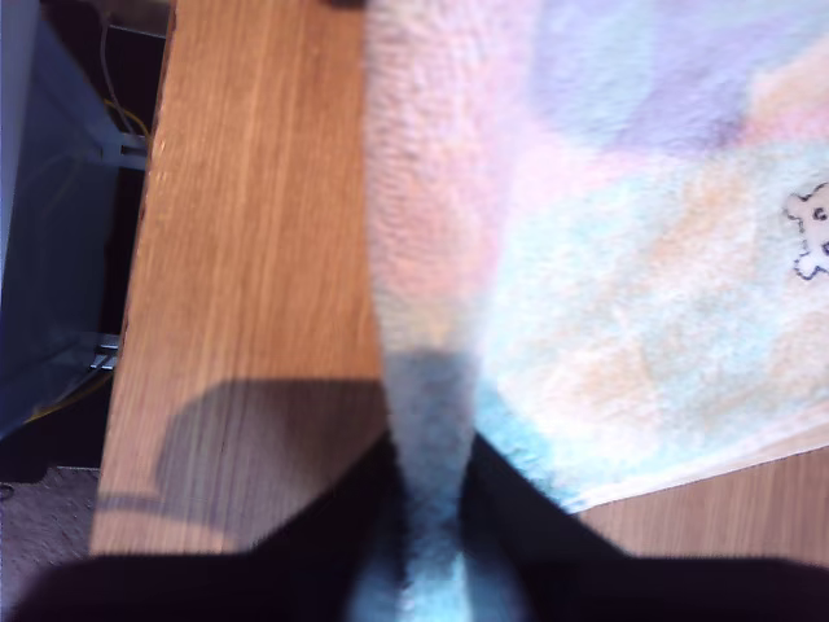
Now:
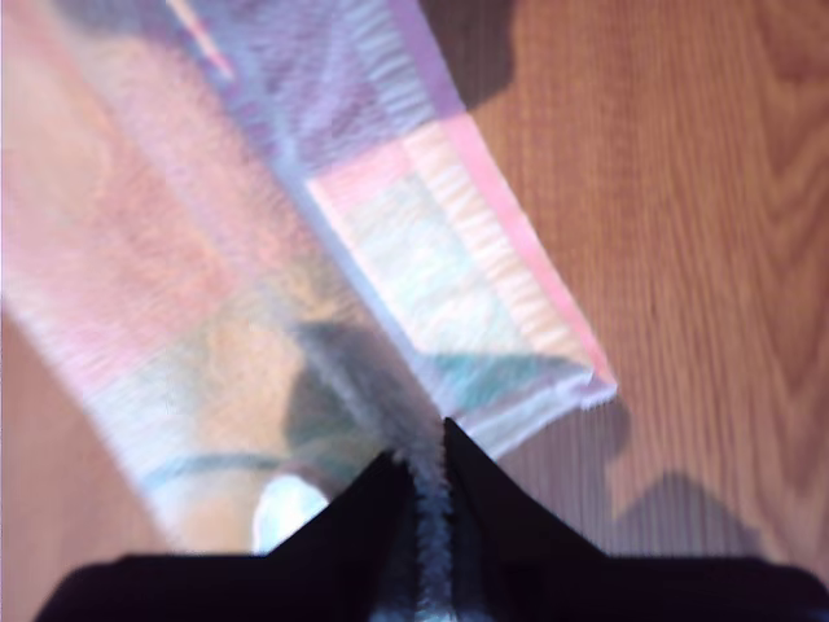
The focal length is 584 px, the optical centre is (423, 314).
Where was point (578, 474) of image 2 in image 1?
out of view
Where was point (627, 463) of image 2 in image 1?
out of view
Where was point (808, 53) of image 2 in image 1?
out of view
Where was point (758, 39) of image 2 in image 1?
out of view
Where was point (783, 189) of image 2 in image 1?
out of view
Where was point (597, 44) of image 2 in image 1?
out of view
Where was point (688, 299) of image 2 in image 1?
out of view
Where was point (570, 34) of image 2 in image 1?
out of view
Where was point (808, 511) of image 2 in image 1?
out of view
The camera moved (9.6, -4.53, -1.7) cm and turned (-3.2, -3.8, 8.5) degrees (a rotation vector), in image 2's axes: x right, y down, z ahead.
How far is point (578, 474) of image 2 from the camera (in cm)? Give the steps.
In image 1: out of view, so can't triangulate
Estimated depth: about 18.2 cm
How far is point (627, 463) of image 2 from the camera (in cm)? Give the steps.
In image 1: out of view, so can't triangulate
Estimated depth: about 18.5 cm
